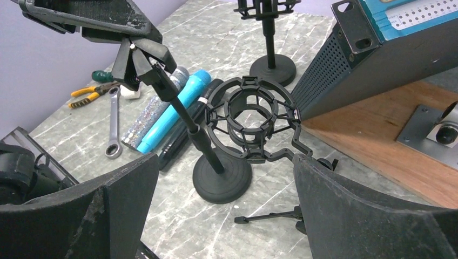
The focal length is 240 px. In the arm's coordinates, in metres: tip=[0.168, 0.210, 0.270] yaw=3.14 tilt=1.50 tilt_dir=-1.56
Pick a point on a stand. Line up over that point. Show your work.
Stand: pixel (204, 144)
Spot straight below the gripper: (266, 240)
Error right in the image ≈ -0.059 m
Error up in the image ≈ 0.092 m
Image right, in the arm's axes = (cos(yaw), sin(yaw)) = (cos(3.14), sin(3.14)) = (-1.000, 0.002)
Image up, in the arm's axes = (-sin(yaw), cos(yaw)) = (-0.002, -1.000)
Move = error right · image right + error up · image up = -0.059 · (-1.000, 0.002) + 0.092 · (-0.002, -1.000) = (0.059, -0.092) m
New position = tip + move = (0.168, 0.210) + (0.059, -0.092) = (0.227, 0.118) m
Length of the move = √(0.059² + (-0.092)²) = 0.109 m
Lined up already (within 0.02 m)? 0.109 ≥ 0.02, so no
